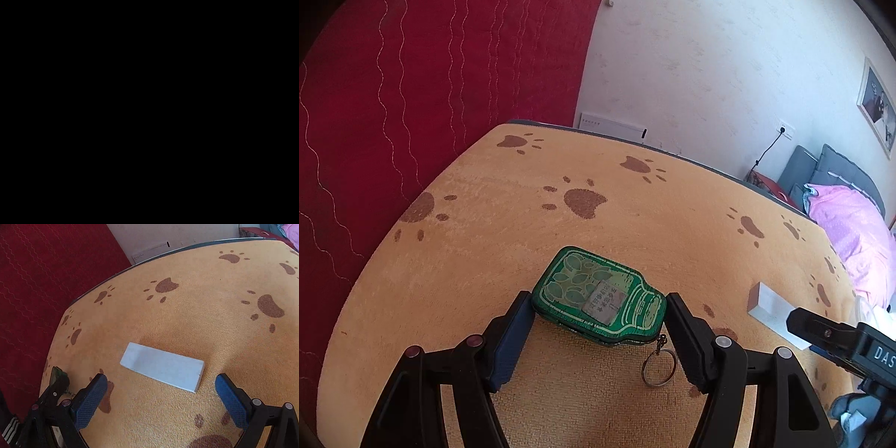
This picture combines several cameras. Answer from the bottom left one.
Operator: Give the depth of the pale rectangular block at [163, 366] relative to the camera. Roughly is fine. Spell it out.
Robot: Thirteen centimetres.
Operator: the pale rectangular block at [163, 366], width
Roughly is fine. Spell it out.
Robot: Three centimetres.
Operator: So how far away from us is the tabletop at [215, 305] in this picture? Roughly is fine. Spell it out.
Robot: Sixteen centimetres.
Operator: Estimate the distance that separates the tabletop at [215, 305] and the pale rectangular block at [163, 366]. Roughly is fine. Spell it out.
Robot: Ten centimetres.
